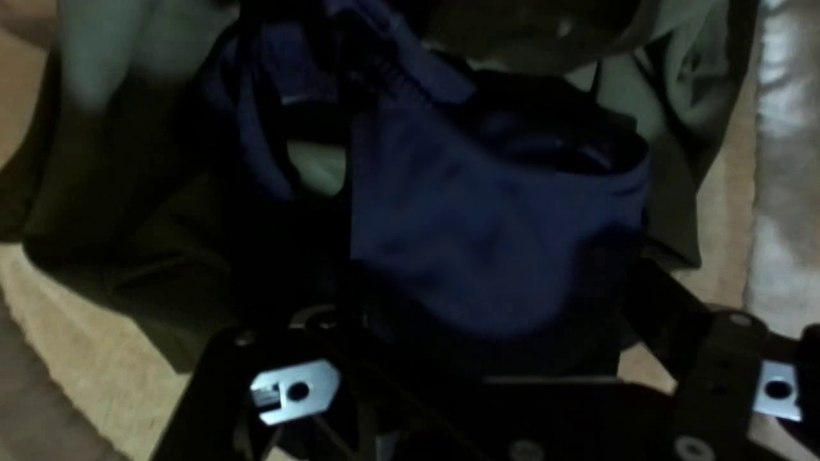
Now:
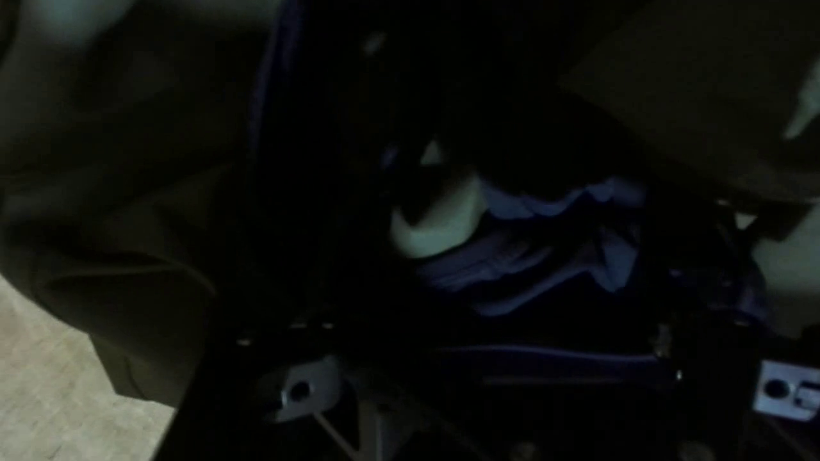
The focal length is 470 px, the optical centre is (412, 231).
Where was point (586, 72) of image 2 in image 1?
[433, 36]
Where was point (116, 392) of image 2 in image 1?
[176, 372]
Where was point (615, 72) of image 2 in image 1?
[450, 31]
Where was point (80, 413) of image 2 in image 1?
[158, 395]
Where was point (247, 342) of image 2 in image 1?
on the gripper
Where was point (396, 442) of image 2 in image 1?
on the gripper
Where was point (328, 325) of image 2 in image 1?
on the gripper
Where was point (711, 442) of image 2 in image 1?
on the gripper
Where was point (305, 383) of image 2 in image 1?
on the gripper
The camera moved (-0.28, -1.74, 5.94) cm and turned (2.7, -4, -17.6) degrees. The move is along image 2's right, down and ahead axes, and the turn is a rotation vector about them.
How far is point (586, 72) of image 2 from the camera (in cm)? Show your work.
In image 1: (433, 36)
Lens distortion: small
Without the rotation = (433, 36) rotated by (-2.7, 4, 17.6) degrees = (519, 80)
Parallax in x = 519 - 586 = -67 px
Pixels from centre = 519 - 412 = 107 px
Depth = (focal length * move right - pixels from centre * move ahead) / parallax = (470 * (-0.28) - 107 * 5.94) / (-67) = (-131.6 - 635.58) / (-67) = -767.18 / (-67) = 11.5 cm
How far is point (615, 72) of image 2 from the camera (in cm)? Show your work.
In image 1: (450, 31)
Lens distortion: small
Without the rotation = (450, 31) rotated by (-2.7, 4, 17.6) degrees = (537, 80)
Parallax in x = 537 - 615 = -78 px
Pixels from centre = 537 - 412 = 125 px
Depth = (focal length * move right - pixels from centre * move ahead) / parallax = (470 * (-0.28) - 125 * 5.94) / (-78) = (-131.6 - 742.5) / (-78) = -874.1 / (-78) = 11.2 cm
